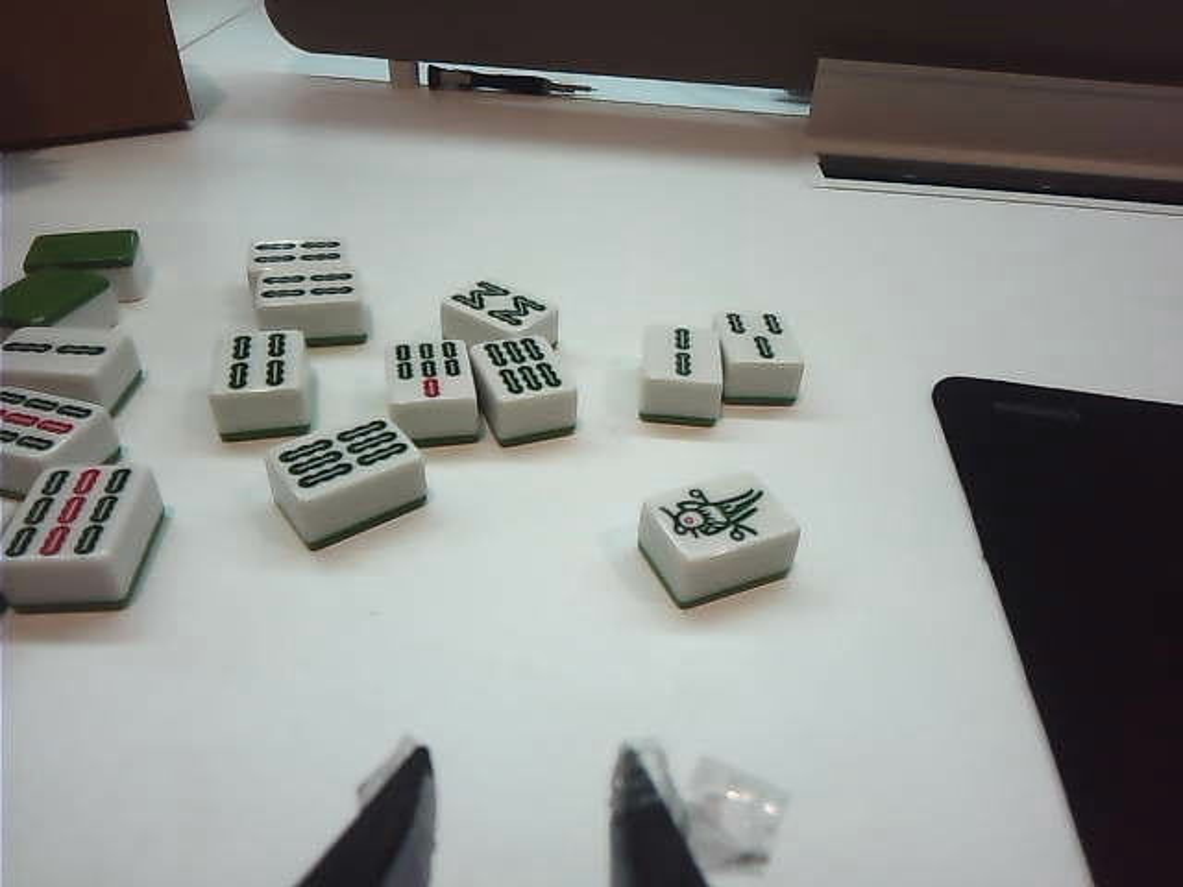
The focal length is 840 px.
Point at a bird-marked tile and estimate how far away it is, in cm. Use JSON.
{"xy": [721, 534], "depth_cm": 26.4}
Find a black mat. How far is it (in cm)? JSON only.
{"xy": [1089, 612], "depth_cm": 27.3}
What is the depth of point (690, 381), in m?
0.334
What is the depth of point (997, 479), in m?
0.326
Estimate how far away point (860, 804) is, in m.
0.218
